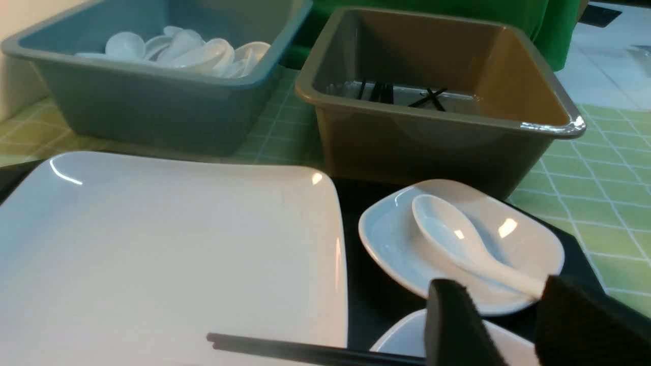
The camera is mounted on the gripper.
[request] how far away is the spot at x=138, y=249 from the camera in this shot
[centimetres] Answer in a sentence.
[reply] In camera coordinates, the spot at x=138, y=249 has a depth of 30.8 centimetres.
